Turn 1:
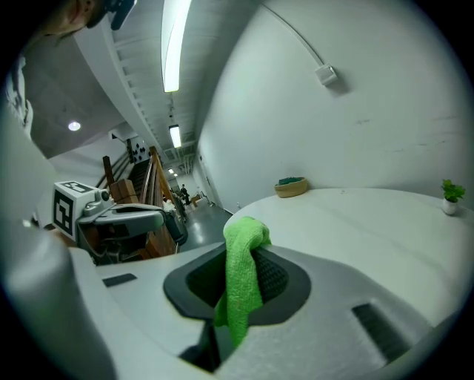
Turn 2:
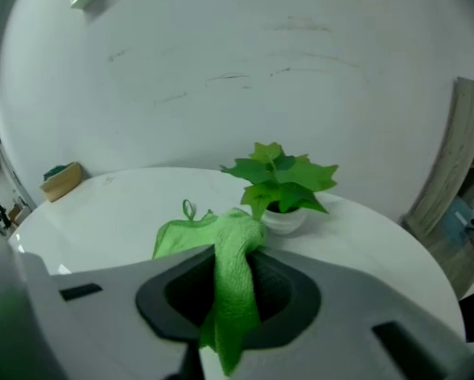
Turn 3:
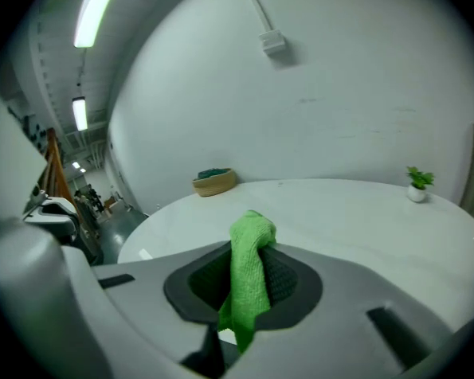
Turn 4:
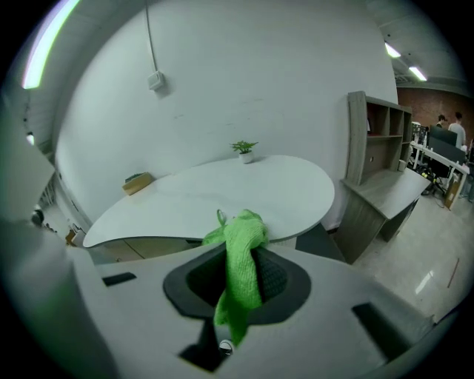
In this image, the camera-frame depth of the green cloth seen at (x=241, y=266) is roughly 0.08 meters.
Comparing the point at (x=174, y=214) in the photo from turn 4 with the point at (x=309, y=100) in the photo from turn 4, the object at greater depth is the point at (x=309, y=100) in the photo from turn 4.
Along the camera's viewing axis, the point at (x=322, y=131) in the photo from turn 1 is 0.49 meters out.
